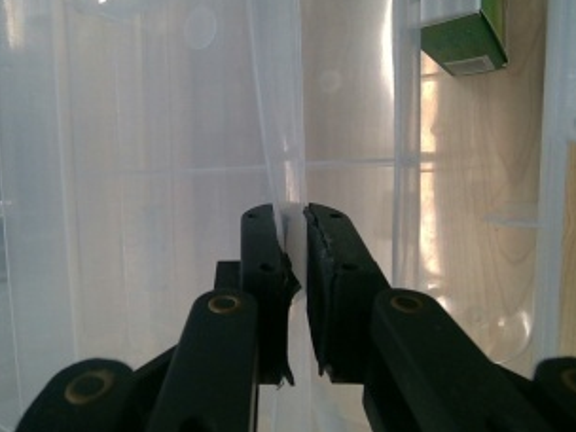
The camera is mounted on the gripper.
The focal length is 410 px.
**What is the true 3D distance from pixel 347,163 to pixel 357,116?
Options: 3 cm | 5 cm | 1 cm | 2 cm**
3 cm

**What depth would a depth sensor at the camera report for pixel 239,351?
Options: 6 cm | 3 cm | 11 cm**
6 cm

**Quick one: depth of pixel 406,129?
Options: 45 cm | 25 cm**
25 cm

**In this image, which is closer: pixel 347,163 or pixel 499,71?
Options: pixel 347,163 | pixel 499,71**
pixel 499,71

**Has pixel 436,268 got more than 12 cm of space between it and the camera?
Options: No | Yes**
Yes

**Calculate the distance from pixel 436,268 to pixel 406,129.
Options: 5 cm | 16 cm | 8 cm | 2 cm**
8 cm

